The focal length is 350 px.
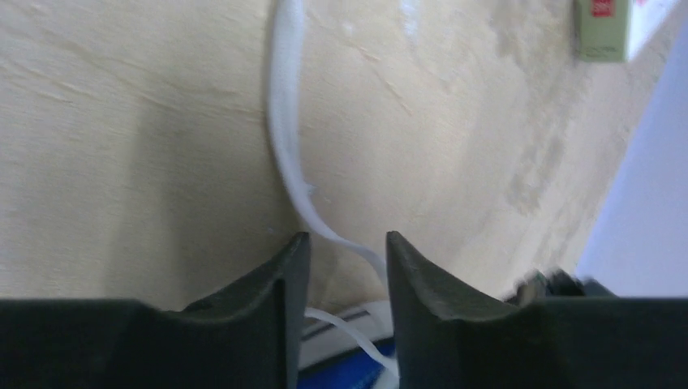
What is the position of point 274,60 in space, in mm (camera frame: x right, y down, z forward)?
(-26, -48, 121)

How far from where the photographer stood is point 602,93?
1.090 ft

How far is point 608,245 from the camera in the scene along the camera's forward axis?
1.554 ft

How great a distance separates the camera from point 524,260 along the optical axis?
34.2 centimetres

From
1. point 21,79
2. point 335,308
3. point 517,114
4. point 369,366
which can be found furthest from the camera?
point 517,114

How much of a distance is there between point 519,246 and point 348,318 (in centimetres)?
21.3

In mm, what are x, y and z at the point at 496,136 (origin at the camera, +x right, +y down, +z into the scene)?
(97, -42, 233)

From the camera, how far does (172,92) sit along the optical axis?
0.342 feet

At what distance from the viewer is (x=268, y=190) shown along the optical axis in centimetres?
13.6

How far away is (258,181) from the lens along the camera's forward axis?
0.433ft

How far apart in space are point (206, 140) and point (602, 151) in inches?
17.03

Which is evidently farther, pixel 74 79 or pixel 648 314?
pixel 74 79

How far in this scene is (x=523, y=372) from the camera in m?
0.037

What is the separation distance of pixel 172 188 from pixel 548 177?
30.9 cm

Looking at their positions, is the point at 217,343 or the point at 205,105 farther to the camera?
the point at 205,105

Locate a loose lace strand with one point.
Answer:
(284, 121)

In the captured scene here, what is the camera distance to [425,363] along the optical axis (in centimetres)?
7.0

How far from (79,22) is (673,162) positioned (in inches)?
23.56
